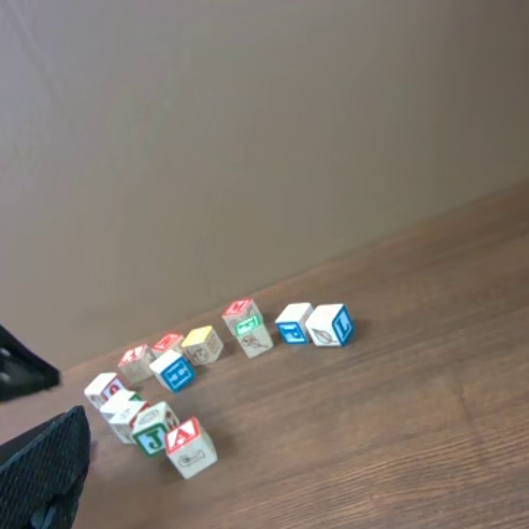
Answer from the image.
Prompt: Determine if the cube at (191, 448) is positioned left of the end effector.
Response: Yes.

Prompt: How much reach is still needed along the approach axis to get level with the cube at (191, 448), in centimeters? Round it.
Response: 21

